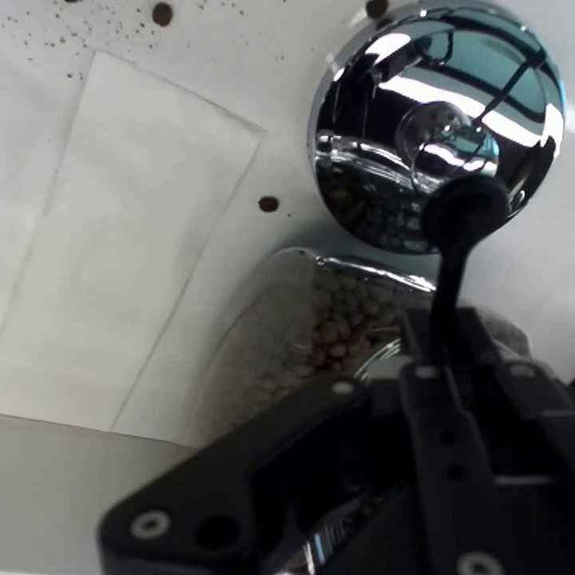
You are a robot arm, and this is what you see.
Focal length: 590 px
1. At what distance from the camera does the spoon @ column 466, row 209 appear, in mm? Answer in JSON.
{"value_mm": 135}
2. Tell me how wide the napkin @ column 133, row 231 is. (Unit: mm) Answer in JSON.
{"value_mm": 80}
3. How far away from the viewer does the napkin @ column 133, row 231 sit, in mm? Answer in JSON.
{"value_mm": 309}
